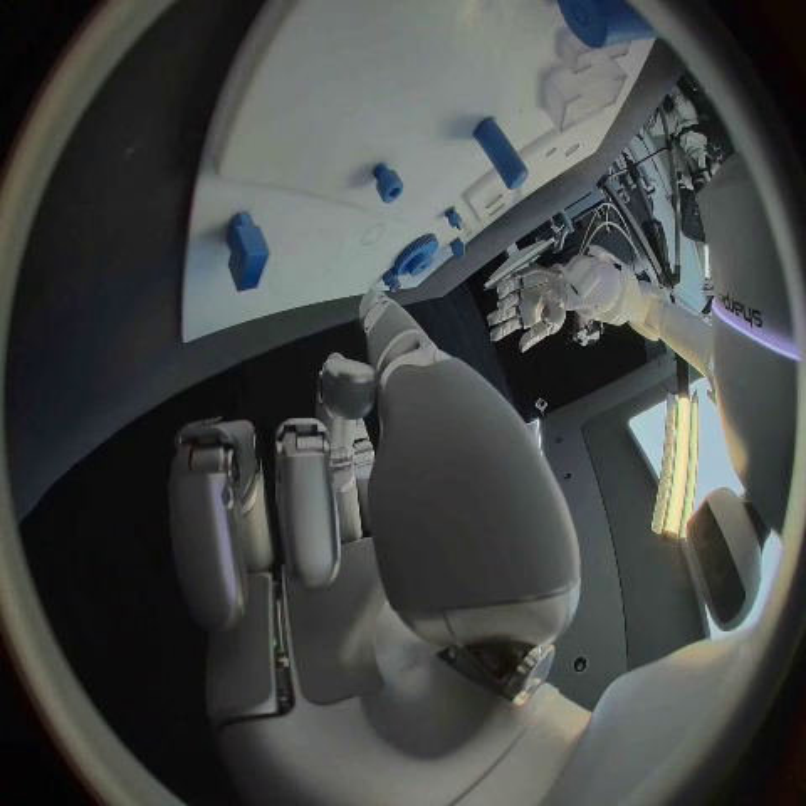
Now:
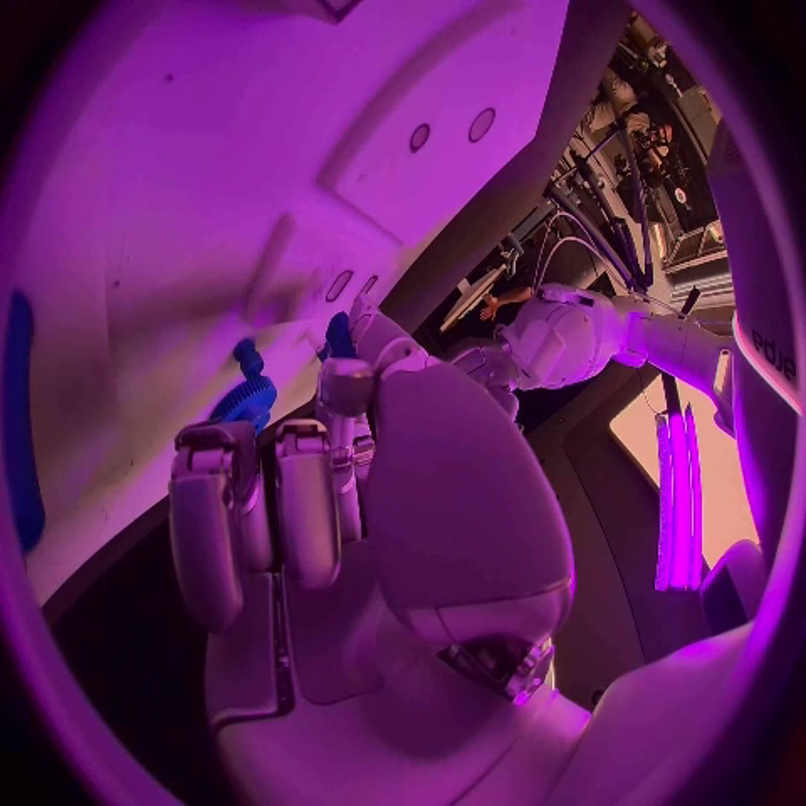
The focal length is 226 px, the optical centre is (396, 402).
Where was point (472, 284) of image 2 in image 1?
[520, 249]
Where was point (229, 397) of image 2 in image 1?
[422, 236]
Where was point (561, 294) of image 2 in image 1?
[601, 253]
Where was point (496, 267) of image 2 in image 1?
[544, 239]
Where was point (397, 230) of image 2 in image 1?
[523, 185]
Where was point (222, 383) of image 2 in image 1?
[428, 224]
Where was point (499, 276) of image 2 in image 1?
[546, 248]
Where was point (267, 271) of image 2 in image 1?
[488, 178]
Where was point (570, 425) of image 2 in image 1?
[591, 413]
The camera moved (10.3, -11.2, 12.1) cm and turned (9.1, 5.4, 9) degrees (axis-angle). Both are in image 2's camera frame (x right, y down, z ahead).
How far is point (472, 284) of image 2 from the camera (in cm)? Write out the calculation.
Same point in image 1: (520, 249)
Lens distortion: too large to triangulate
Depth by eye ≈ 137.4 cm
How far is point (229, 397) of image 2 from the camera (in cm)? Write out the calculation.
Same point in image 1: (422, 236)
Lens distortion: too large to triangulate
Depth by eye ≈ 13.3 cm
